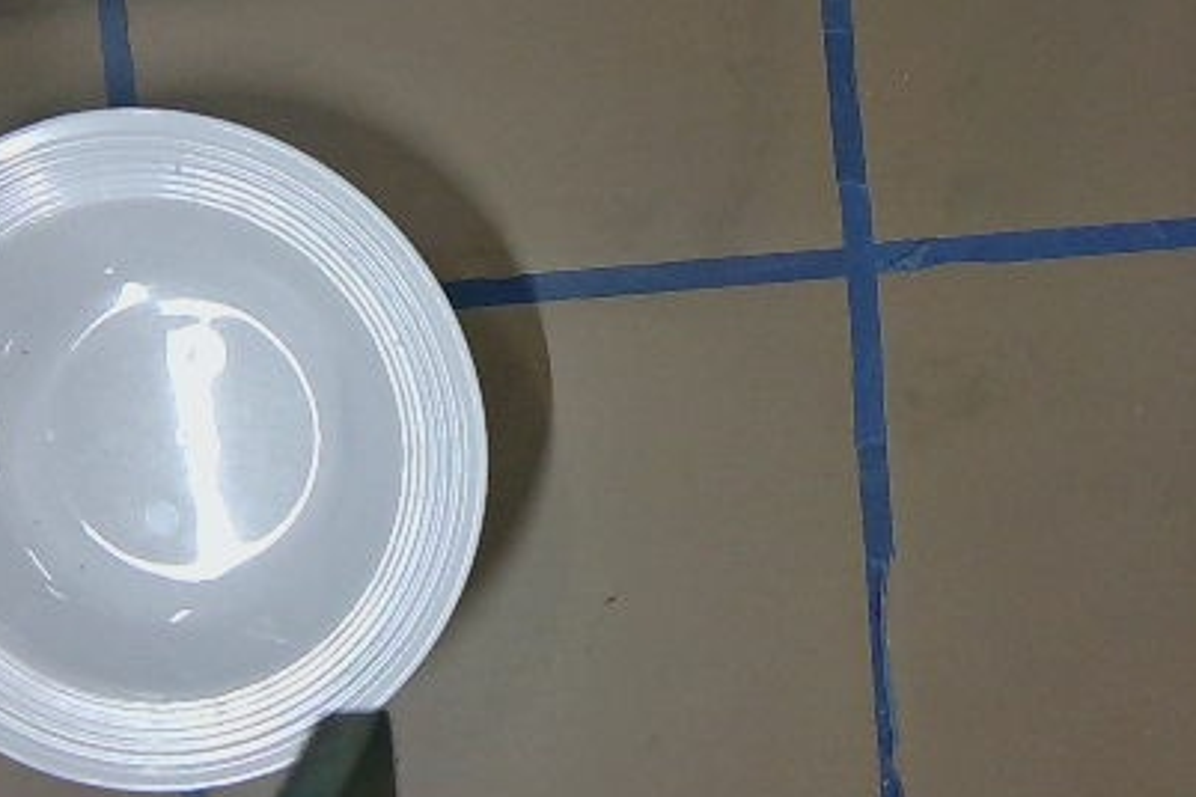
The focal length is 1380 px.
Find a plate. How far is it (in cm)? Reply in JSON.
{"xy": [141, 447], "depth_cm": 47.9}
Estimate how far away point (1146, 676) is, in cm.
47.6
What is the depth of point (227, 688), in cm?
46.9
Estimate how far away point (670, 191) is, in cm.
46.9
